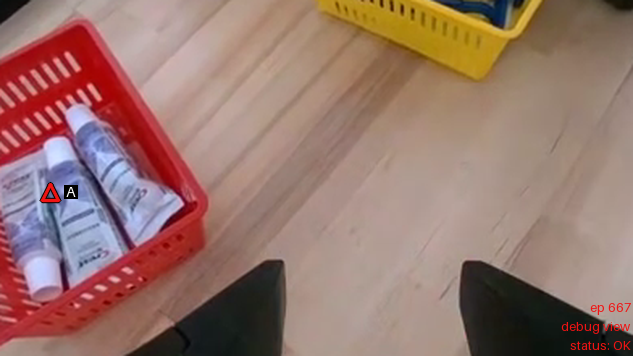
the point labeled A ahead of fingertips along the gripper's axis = 17.8 centimeters
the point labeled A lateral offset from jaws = 16.7 centimeters to the left
